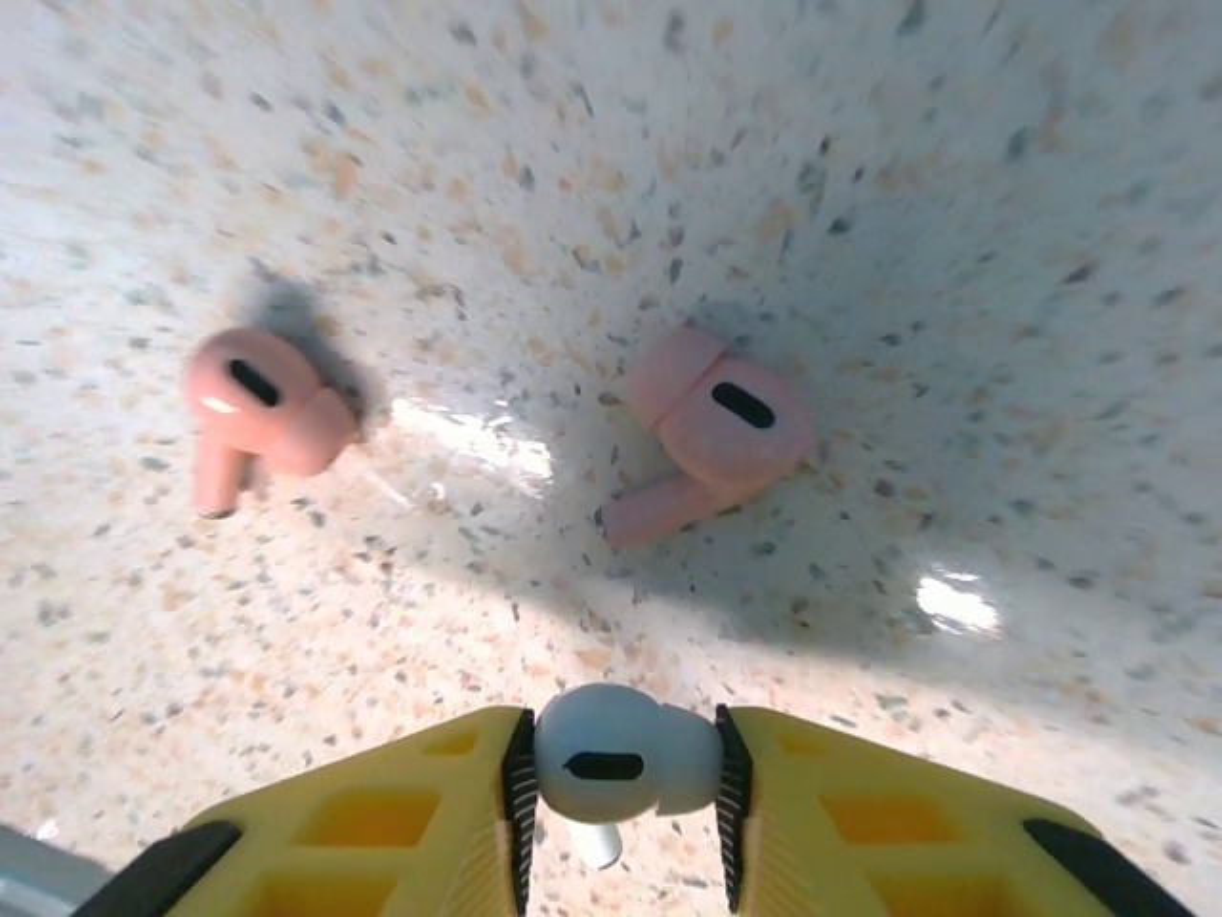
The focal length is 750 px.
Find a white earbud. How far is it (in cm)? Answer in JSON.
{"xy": [608, 759], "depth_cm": 8.3}
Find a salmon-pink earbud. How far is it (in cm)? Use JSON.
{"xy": [258, 405], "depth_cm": 9.5}
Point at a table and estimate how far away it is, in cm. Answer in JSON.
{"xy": [955, 191], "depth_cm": 8.0}
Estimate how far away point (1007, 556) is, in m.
0.093
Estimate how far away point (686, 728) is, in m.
0.087
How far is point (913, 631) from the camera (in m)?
0.100
